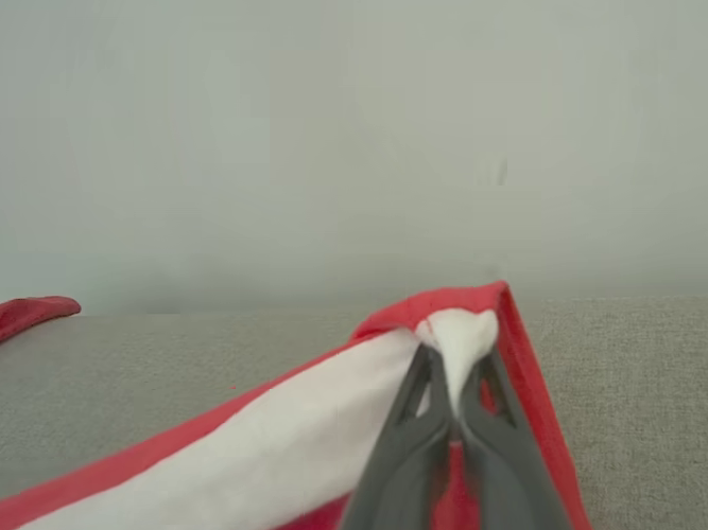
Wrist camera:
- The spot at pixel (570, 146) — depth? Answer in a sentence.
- The spot at pixel (570, 146) has a depth from the camera of 318 mm.
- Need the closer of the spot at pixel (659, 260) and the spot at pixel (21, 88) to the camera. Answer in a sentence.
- Of the two, the spot at pixel (659, 260) and the spot at pixel (21, 88), the one nearest the camera is the spot at pixel (659, 260).
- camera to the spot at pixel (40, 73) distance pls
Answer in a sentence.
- Relative to the camera, the spot at pixel (40, 73) sits at a depth of 472 mm.
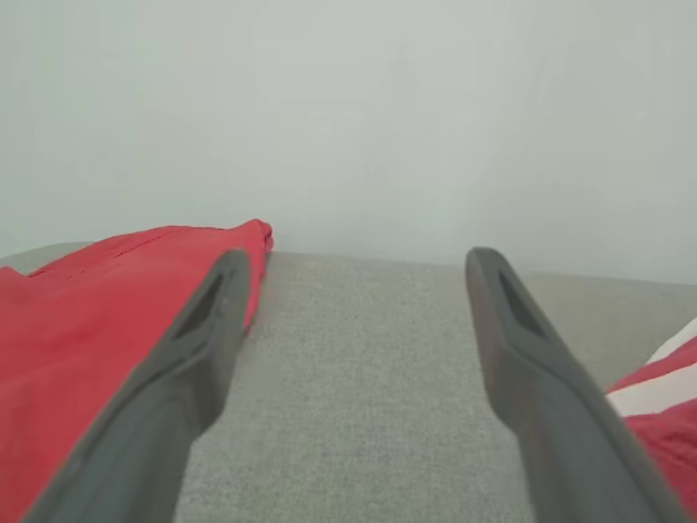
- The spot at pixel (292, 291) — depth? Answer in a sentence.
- The spot at pixel (292, 291) has a depth from the camera of 380 mm.
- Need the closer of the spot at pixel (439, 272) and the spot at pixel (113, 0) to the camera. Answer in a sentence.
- Of the two, the spot at pixel (439, 272) and the spot at pixel (113, 0), the one nearest the camera is the spot at pixel (439, 272).
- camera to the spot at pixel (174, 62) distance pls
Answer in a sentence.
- Relative to the camera, the spot at pixel (174, 62) sits at a depth of 540 mm.
